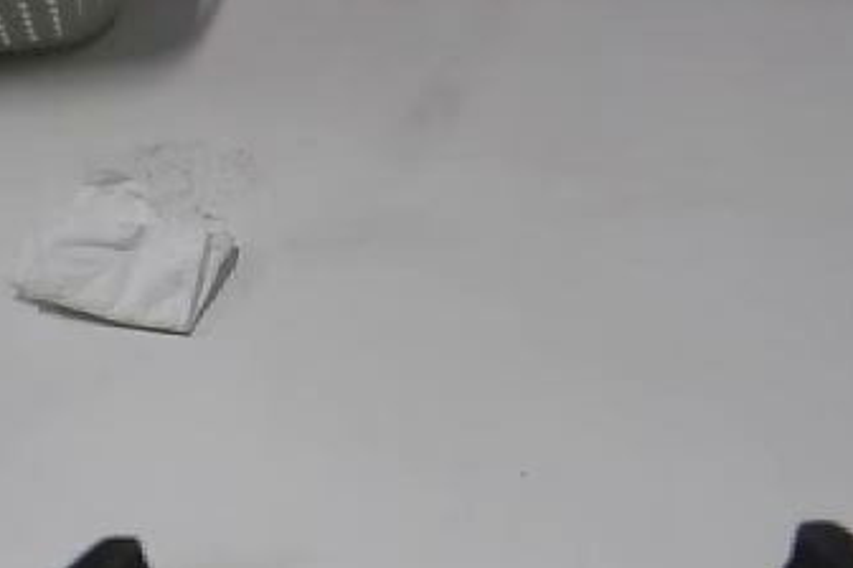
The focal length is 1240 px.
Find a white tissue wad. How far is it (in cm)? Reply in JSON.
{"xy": [128, 262], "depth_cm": 42.5}
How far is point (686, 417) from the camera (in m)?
0.395
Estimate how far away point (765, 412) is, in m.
0.396
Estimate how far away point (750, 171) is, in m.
0.468
